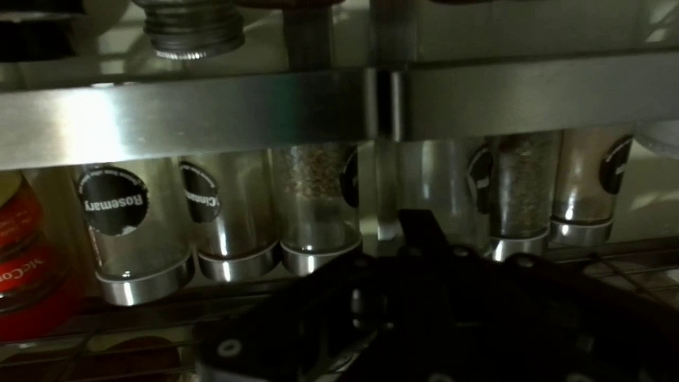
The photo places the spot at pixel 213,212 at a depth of 18.4 cm.
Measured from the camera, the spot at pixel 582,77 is 13.9 cm away.
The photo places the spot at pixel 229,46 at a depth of 17.4 cm.
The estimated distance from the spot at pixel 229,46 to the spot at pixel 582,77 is 14.2 cm.
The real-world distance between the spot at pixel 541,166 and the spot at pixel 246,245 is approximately 14.7 cm.
